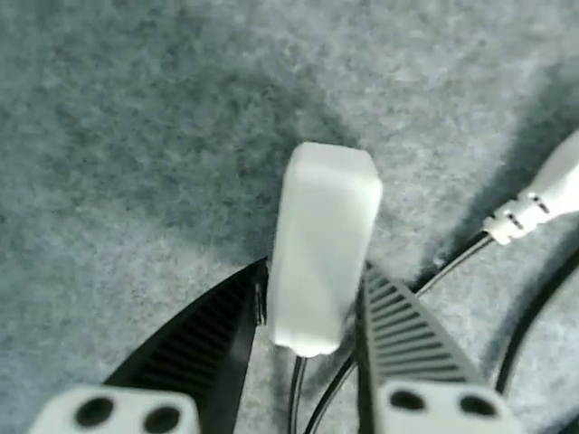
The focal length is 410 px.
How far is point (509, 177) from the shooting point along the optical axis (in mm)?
126

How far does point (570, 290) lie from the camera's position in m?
0.131

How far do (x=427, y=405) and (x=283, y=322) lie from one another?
0.051m

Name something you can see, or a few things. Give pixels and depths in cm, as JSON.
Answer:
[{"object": "white corded block", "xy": [324, 235], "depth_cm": 10.7}]

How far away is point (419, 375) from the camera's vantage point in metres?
0.082

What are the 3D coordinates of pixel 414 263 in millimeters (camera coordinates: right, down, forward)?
(41, 15, 135)

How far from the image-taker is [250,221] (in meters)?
0.137

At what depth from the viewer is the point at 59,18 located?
0.122m

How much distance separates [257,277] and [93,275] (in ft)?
0.212

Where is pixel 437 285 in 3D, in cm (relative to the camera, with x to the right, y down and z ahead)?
(4.9, 2.3, 13.7)

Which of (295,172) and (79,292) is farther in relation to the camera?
(79,292)

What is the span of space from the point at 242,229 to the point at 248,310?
33mm

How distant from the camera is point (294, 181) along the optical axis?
0.105 metres

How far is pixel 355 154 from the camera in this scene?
4.42 inches

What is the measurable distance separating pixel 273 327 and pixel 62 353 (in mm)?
91

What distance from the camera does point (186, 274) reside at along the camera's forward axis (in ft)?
0.468
